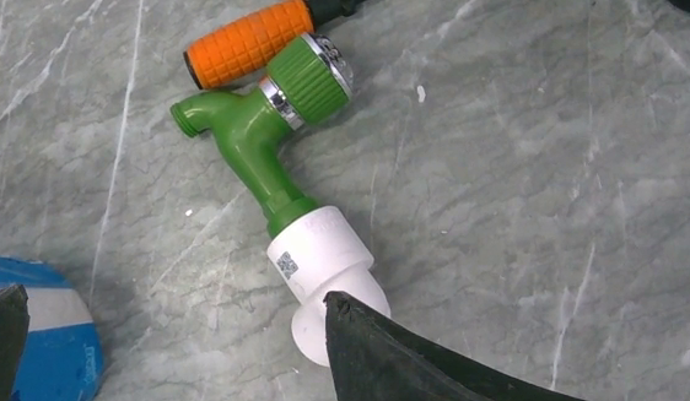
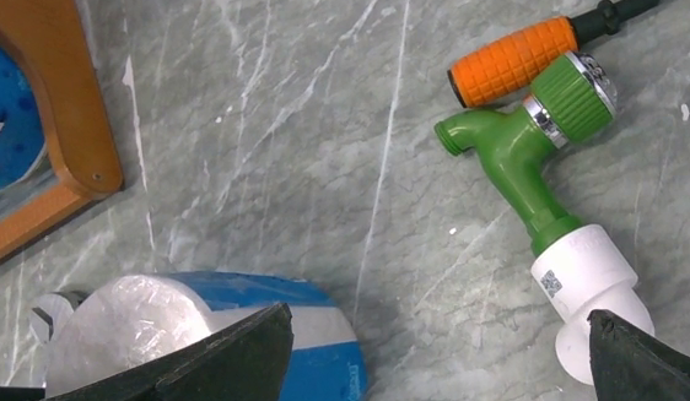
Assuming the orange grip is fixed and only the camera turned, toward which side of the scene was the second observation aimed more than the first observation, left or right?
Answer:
left
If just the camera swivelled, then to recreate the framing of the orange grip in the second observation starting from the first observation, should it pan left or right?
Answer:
left
